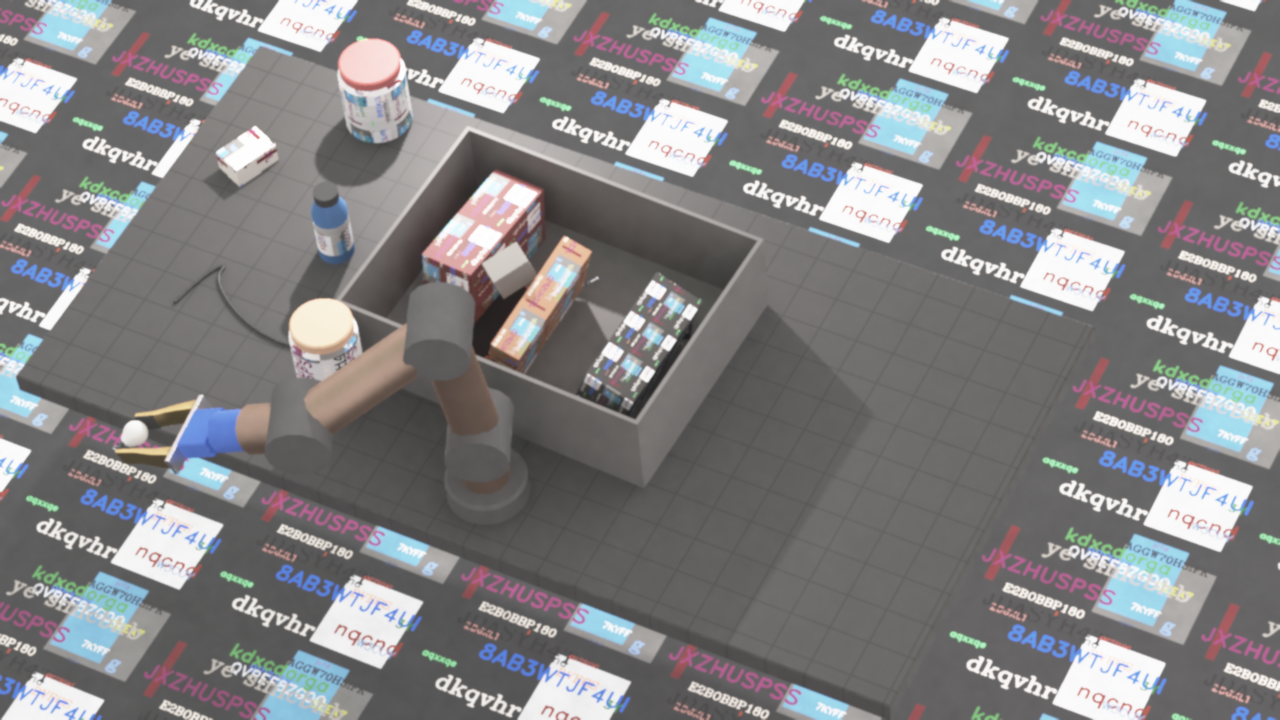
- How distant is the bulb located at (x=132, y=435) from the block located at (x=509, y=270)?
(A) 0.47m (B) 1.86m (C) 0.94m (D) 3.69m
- (A)
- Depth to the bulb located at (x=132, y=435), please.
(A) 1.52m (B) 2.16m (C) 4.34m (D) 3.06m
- (C)
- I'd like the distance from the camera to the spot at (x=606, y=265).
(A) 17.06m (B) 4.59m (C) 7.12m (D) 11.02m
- (B)
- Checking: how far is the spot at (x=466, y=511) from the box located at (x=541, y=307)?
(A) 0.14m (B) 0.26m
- (B)
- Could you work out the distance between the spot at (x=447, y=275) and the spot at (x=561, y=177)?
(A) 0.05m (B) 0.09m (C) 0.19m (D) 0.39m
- (C)
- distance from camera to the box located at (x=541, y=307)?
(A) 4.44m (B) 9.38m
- (A)
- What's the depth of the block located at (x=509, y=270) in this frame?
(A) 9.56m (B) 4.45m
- (B)
